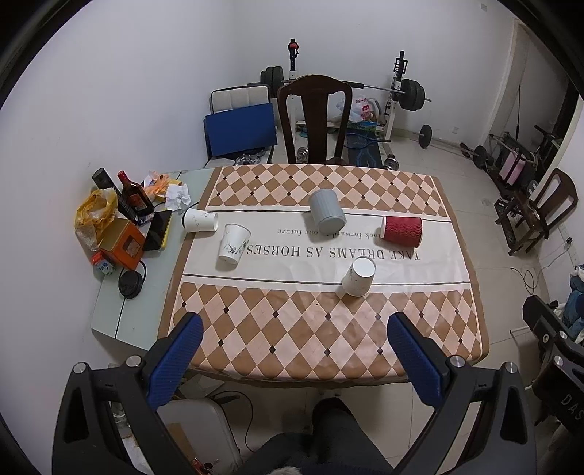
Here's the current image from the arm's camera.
Between the orange box at <122, 245> and the point at <193, 159>, the one more in the foreground is the orange box at <122, 245>.
Between the barbell rack at <402, 91> and the dark wooden chair at <314, 117>, the one more in the foreground is the dark wooden chair.
Between the white paper cup at <358, 276> and the grey mug at <327, 216>, the one more in the foreground is the white paper cup.
Between the point at <429, 212> and the point at <475, 313>, the one more in the foreground is the point at <475, 313>.
